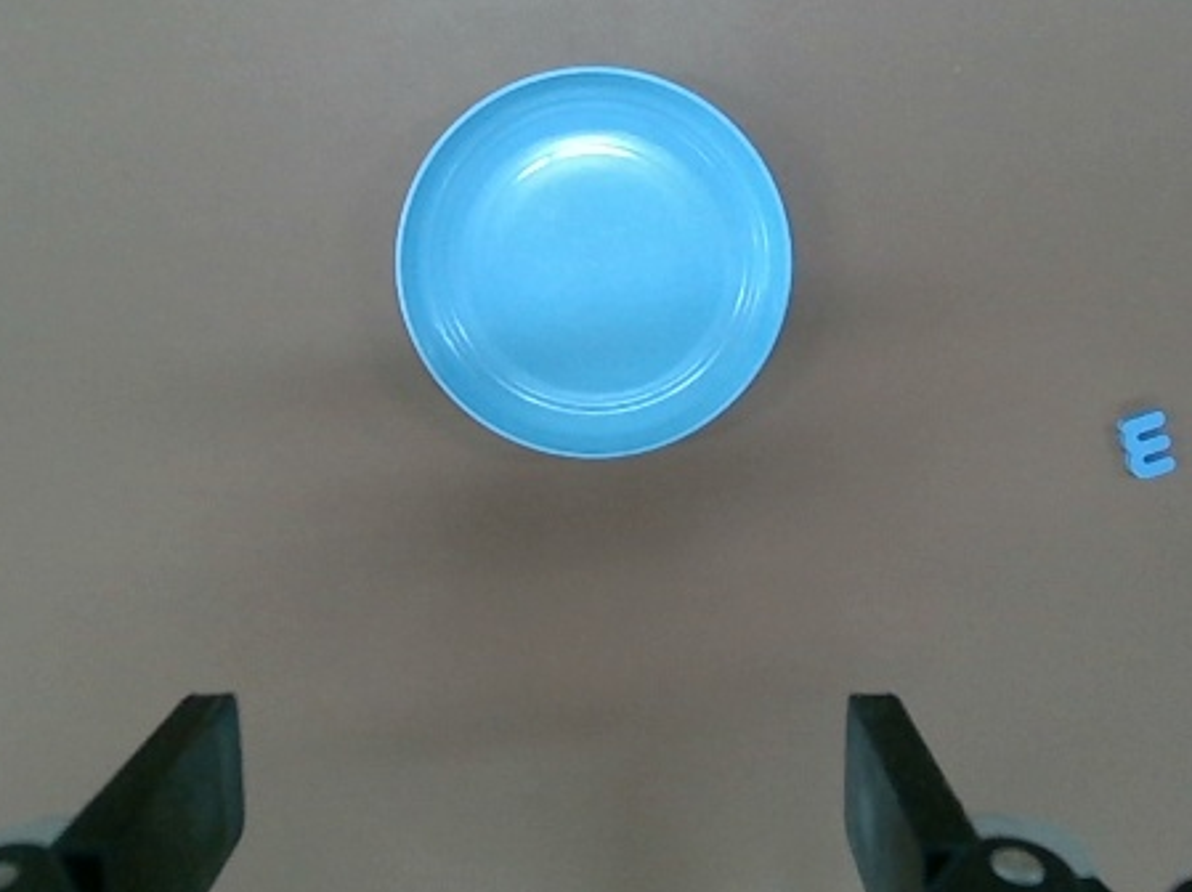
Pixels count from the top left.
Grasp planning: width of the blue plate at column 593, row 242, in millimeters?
197 millimeters.
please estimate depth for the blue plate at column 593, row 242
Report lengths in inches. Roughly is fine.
21 inches.
